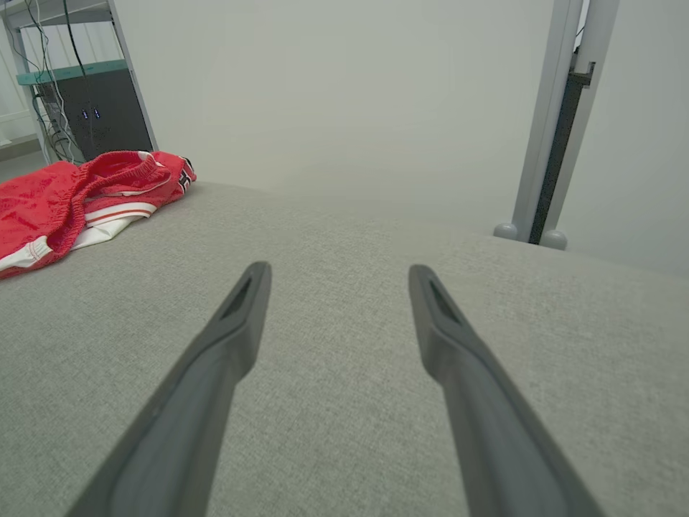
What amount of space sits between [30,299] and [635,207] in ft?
2.479

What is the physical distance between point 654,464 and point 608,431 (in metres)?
0.022

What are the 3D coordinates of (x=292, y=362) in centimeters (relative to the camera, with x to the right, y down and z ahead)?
(-3.3, 6.5, 22.1)

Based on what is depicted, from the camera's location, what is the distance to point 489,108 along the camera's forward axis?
1.811 feet

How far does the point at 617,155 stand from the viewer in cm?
49.7

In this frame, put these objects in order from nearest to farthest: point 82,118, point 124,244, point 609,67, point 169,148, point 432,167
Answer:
point 124,244 → point 609,67 → point 432,167 → point 169,148 → point 82,118

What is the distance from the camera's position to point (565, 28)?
460 mm

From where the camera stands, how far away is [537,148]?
54.8cm

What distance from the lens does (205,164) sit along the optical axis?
971 mm

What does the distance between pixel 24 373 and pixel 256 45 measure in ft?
2.301

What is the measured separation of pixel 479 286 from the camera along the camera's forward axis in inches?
11.05

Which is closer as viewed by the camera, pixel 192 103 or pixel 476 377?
pixel 476 377

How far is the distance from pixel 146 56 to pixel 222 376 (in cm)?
109.2

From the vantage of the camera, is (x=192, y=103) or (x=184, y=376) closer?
(x=184, y=376)

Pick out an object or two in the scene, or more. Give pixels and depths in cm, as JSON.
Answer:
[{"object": "garment", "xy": [37, 208], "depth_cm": 40.2}]

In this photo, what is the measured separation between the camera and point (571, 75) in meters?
0.489

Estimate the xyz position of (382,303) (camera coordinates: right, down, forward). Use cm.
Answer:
(2.8, 3.3, 26.6)

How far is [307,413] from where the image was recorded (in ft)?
0.627
